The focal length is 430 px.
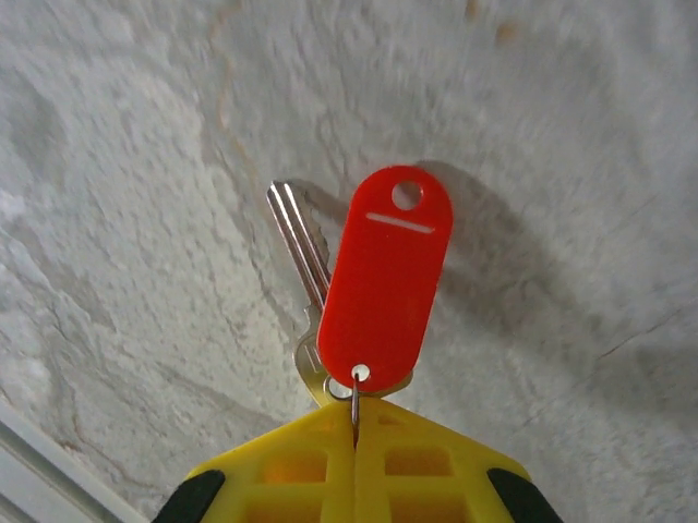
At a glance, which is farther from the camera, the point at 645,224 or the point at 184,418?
the point at 184,418

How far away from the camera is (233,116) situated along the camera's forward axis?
0.09 meters

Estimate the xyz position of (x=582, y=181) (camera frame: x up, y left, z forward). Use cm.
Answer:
(1.7, -4.8, 8.7)

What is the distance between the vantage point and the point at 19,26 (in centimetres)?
9.1

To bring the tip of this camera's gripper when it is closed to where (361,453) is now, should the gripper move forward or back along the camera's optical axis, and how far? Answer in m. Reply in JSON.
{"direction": "back", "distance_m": 0.024}

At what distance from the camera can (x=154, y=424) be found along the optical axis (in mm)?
127

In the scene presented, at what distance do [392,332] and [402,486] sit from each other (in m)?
0.03

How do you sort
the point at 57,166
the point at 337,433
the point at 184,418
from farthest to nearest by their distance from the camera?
the point at 184,418 > the point at 57,166 > the point at 337,433

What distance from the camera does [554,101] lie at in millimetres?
83

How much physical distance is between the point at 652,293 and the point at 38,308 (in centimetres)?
15.6

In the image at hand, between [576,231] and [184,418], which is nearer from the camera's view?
[576,231]

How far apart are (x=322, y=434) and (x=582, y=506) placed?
0.09 metres

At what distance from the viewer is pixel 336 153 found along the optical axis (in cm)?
9.2

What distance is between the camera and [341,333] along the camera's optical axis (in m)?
0.09

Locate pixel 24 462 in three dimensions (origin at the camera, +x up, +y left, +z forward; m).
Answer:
(-0.068, 0.110, 0.143)

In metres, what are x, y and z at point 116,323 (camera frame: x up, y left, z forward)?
(-0.017, 0.064, 0.116)

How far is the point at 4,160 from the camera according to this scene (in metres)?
0.10

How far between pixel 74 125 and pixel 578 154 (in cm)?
11.1

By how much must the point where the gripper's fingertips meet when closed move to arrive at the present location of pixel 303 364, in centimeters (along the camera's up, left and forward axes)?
(0.9, 1.3, 1.6)

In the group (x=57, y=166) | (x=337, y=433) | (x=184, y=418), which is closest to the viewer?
(x=337, y=433)

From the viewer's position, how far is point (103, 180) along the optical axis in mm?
101

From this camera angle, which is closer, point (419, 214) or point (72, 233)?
point (419, 214)

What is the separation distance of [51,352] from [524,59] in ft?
0.47

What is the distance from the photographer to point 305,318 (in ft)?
0.35

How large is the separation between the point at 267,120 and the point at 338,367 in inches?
2.17

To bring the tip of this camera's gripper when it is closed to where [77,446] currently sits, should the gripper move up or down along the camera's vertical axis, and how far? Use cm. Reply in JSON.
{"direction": "down", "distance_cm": 2.4}

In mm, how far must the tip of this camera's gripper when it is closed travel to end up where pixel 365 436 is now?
19
